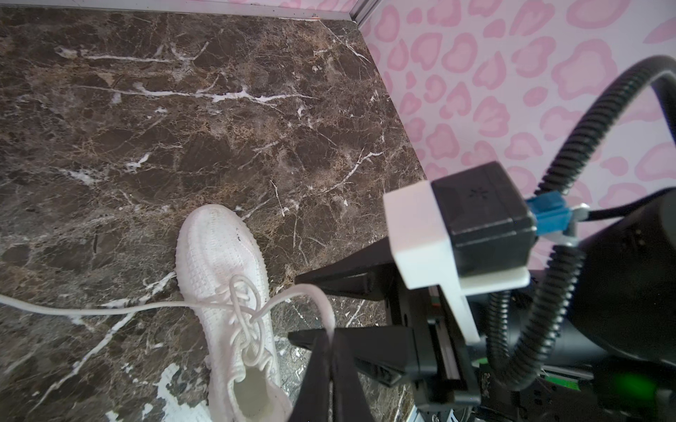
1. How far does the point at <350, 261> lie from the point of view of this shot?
171 millimetres
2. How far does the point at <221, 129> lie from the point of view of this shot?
334 millimetres
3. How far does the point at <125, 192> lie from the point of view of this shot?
258 millimetres
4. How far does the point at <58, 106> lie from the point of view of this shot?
241 millimetres
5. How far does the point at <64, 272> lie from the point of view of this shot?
219 millimetres
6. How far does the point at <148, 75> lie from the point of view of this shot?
295 millimetres
